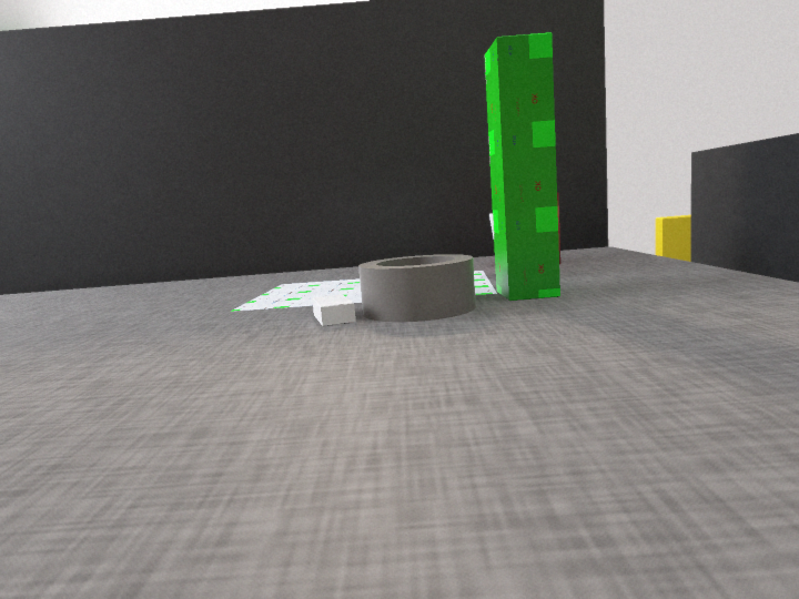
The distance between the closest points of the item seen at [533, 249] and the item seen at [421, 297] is 35 mm.
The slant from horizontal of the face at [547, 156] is 90°.
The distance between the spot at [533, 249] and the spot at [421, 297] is 135 mm.
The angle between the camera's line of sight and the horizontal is 9°.
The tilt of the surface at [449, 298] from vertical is 0°.
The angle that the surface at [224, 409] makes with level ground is 0°.
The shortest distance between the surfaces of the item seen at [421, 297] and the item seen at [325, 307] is 12 mm.
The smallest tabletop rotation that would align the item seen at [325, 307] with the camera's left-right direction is 74°.
